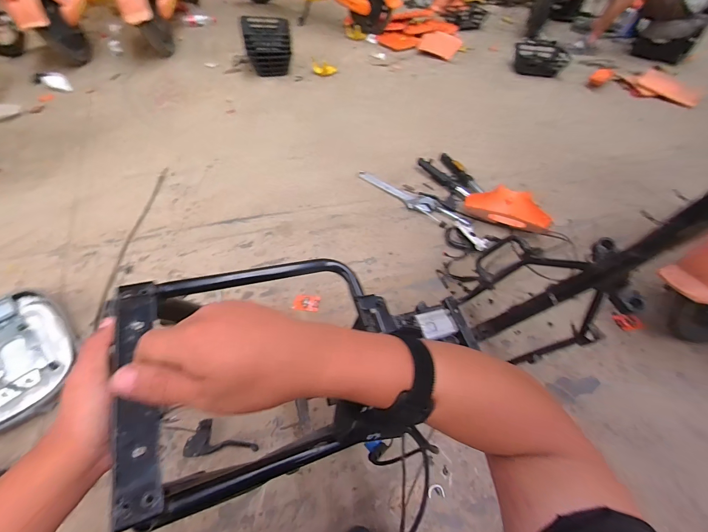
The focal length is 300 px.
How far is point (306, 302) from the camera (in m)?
0.900
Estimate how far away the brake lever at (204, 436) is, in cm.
69.6
